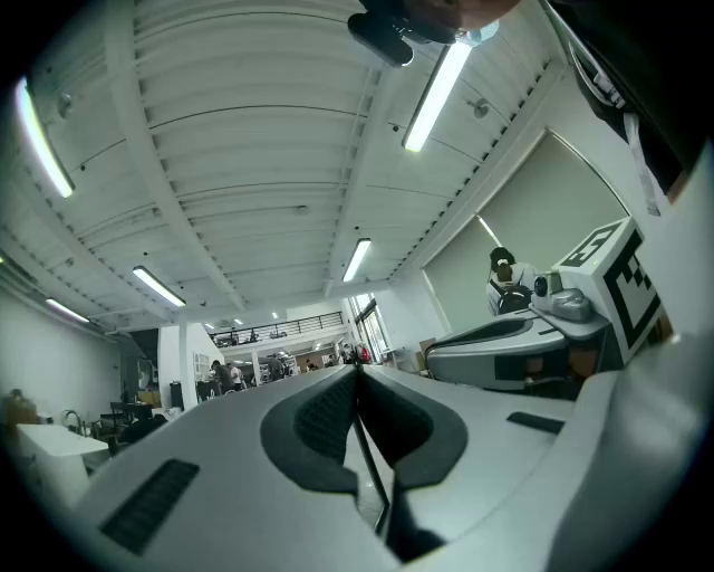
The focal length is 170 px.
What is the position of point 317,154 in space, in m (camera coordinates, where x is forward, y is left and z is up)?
(1.600, 0.451, 1.477)

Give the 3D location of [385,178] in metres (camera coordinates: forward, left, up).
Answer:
(2.135, -0.399, 1.516)

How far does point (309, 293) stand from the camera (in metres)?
4.658

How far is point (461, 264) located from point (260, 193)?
3.871 metres

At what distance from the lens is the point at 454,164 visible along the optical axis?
2115 mm

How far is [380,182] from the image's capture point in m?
2.182

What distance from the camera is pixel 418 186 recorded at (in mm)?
2405

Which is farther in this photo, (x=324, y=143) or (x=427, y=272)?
(x=427, y=272)

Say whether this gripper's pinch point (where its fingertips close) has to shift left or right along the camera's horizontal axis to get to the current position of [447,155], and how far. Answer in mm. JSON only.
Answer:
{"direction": "right", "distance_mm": 1334}

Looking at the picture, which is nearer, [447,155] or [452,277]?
[447,155]

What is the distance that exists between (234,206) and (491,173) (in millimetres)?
3948

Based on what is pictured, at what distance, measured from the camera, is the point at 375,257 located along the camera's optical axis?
159.17 inches

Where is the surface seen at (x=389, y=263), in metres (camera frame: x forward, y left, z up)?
(4.518, -0.891, 0.600)

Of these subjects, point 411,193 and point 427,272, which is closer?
point 411,193

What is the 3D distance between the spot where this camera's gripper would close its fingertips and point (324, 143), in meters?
2.153

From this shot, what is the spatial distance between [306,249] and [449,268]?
316.1cm

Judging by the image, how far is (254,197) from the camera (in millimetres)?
1782

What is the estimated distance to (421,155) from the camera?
189.7 cm

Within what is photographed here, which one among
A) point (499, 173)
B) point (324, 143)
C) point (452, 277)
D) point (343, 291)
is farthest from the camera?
point (343, 291)

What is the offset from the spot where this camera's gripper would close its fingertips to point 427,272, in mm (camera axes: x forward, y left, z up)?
(4078, -1832, 392)

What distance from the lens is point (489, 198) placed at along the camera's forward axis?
238.0 centimetres

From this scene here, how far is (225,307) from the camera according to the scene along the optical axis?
12.519ft

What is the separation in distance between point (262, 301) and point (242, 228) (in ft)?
8.536

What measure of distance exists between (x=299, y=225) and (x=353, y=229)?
3.078 feet

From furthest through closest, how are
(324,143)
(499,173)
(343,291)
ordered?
1. (343,291)
2. (499,173)
3. (324,143)

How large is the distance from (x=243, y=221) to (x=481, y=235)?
162.14 inches
